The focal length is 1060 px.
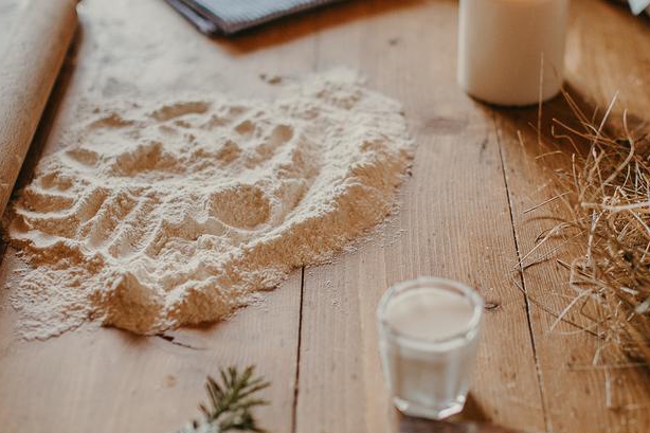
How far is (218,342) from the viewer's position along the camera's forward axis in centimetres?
77

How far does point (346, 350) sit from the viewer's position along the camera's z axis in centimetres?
75

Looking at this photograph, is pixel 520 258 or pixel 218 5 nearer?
pixel 520 258

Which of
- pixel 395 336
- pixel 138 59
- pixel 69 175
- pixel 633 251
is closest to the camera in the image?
pixel 395 336

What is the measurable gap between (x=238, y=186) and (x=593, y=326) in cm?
32

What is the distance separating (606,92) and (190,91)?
41cm

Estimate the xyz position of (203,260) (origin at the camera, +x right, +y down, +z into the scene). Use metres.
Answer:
(-0.09, 0.03, 0.83)

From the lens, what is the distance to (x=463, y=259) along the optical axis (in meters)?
0.83

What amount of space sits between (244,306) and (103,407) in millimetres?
132

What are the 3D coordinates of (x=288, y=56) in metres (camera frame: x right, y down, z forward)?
(-0.04, -0.17, 1.13)

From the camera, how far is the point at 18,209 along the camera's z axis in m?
0.90

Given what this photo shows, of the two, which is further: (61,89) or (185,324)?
(61,89)

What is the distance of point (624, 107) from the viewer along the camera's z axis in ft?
3.33

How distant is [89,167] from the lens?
95 cm

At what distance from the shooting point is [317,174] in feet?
3.06

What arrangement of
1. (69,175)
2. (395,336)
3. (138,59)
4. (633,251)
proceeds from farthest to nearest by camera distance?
(138,59)
(69,175)
(633,251)
(395,336)

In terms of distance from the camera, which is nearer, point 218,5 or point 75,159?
point 75,159

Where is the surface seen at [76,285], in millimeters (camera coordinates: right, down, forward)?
(-186, 52, 824)

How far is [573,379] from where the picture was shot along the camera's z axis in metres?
0.72

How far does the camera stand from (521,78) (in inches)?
40.0

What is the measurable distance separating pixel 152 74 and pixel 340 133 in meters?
0.23

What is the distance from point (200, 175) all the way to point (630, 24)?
0.53 meters

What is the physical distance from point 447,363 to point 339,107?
417 mm
